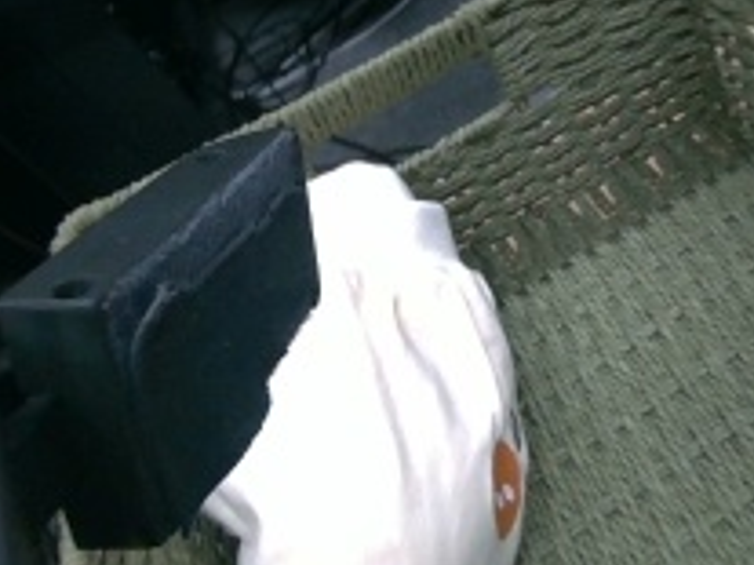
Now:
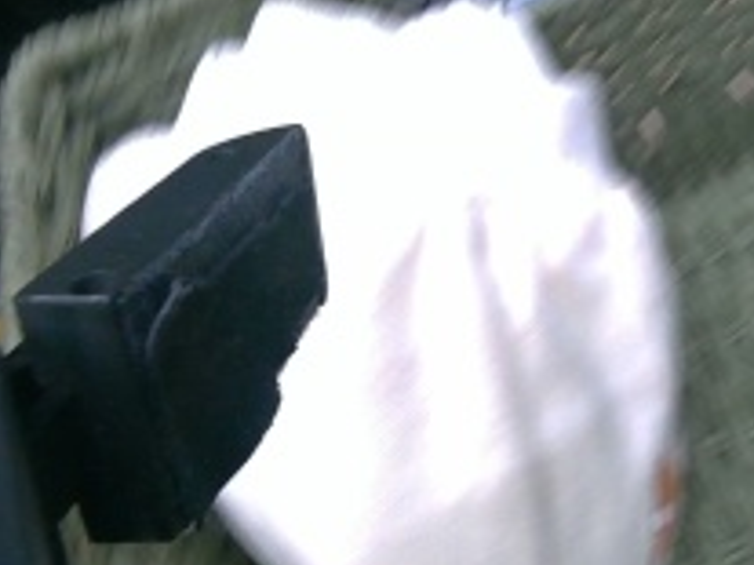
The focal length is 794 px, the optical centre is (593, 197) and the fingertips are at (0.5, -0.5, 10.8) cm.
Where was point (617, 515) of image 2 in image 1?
[459, 468]
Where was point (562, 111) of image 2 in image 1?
[417, 215]
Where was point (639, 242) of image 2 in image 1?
[478, 299]
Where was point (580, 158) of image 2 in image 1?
[434, 249]
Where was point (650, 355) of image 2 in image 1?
[489, 373]
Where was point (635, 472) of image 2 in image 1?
[475, 445]
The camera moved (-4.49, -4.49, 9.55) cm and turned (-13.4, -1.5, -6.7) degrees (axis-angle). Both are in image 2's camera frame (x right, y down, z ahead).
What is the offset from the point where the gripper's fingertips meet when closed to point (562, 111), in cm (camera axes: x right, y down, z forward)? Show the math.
Same point in image 1: (417, 215)
Lens distortion: small
With the camera's turn undone = (417, 215) rotated by (13.4, 1.5, 6.7) degrees = (445, 7)
Parallax in x = 445 - 562 = -117 px
Pixels from centre = 445 - 593 = -148 px
Depth = (focal length × move right - pixels from centre × move ahead) / parallax = (794 × (-4.49) - (-148) × 9.55) / (-117) = (-3565.06 - (-1413.4)) / (-117) = -2151.66 / (-117) = 18.4 cm
Right of the camera = (x - centre x) × depth / focal length = (562 - 593) × 18.4 / 794 = -0.7 cm
Down from the camera = (y - centre y) × depth / focal length = (111 - 197) × 18.4 / 794 = -2.0 cm
Offset = (right, down, depth) - fingertips = (-0.7, -2.0, 18.4) - (0.5, -0.5, 10.8) = (-1.2, -1.5, 7.6) cm
Between the fingers? no
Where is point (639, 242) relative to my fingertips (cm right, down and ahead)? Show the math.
Same point in image 1: (478, 299)
Lens distortion: small
With the camera's turn undone = (478, 299) rotated by (13.4, 1.5, 6.7) degrees = (499, 100)
Parallax in y = 100 - 242 = -142 px
Pixels from centre = 100 - 197 = -97 px
Depth = (focal length × move down - pixels from centre × move ahead) / parallax = (794 × (-4.49) - (-97) × 9.55) / (-142) = (-3565.06 - (-926.35)) / (-142) = -2638.71 / (-142) = 18.6 cm
Right of the camera = (x - centre x) × depth / focal length = (639 - 593) × 18.6 / 794 = 1.1 cm
Down from the camera = (y - centre y) × depth / focal length = (242 - 197) × 18.6 / 794 = 1.1 cm
Offset = (right, down, depth) - fingertips = (1.1, 1.1, 18.6) - (0.5, -0.5, 10.8) = (0.6, 1.6, 7.8) cm
Between the fingers? no
